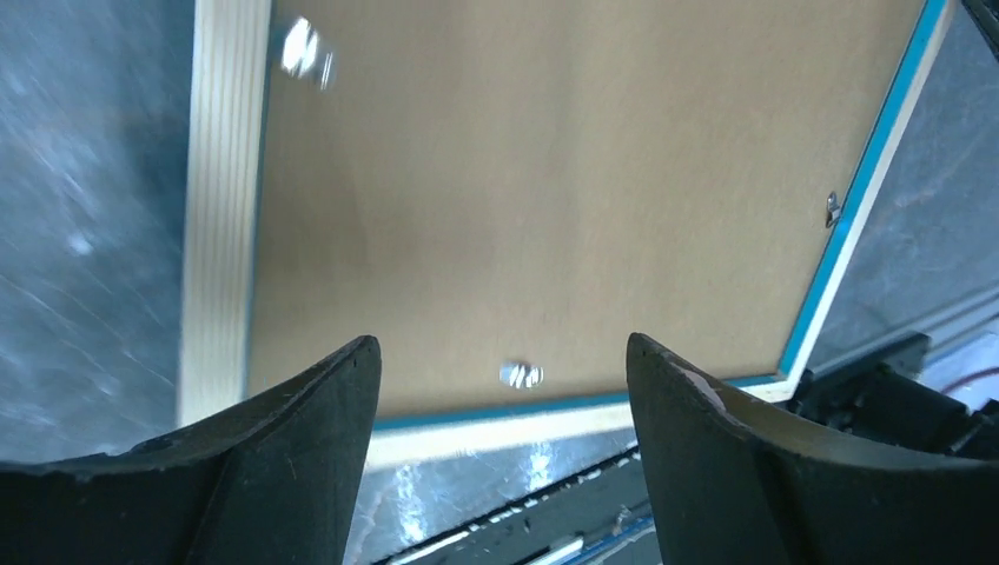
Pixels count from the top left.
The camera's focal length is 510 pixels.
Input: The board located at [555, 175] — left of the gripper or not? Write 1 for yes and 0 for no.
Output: 0
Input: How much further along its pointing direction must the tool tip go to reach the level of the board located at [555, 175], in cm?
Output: Approx. 7.8 centimetres
